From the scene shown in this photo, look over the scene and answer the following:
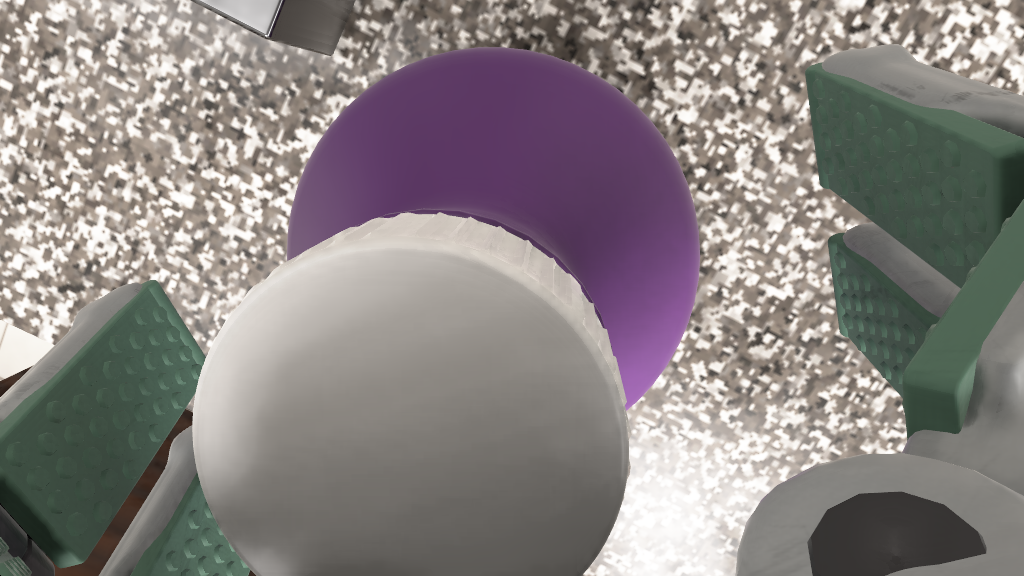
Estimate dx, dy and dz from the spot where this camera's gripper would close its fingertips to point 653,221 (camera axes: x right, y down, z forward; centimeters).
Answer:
(2.6, -1.5, 0.2)

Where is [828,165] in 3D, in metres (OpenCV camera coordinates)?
(0.049, -0.019, 0.112)

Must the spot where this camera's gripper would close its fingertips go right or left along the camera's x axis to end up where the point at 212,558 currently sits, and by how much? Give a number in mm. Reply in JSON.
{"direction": "left", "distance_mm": 49}

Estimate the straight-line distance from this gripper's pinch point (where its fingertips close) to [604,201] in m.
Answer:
0.025

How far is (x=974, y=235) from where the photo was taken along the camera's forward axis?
7.8cm

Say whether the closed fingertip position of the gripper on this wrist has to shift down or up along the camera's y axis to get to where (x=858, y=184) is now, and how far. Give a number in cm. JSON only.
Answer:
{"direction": "up", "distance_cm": 1.8}

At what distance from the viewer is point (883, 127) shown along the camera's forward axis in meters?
0.091

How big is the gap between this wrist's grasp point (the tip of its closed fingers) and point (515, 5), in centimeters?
25.1

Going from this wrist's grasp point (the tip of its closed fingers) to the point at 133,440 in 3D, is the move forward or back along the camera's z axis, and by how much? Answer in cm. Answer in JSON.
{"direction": "back", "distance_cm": 2.1}

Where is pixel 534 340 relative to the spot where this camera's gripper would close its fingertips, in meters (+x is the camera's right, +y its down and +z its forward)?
(0.003, 0.002, -0.066)

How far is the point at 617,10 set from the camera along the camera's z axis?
0.337 metres

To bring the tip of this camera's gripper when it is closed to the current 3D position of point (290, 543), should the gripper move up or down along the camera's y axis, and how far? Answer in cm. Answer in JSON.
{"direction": "down", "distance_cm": 2.2}

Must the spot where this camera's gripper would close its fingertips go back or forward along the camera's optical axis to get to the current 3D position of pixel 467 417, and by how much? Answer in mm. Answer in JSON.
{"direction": "back", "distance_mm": 64}

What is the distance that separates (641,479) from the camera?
0.393 m

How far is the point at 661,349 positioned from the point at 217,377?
9.5 centimetres

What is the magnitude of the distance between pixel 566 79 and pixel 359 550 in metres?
0.096

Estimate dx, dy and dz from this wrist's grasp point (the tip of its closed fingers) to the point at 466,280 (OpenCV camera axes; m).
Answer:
(-0.003, -0.004, -0.067)

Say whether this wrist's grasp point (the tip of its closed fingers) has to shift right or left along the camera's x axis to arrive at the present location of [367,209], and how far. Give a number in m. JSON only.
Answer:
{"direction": "left", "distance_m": 0.023}

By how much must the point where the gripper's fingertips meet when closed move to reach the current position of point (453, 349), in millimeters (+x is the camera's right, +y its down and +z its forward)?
(-5, 3, -65)
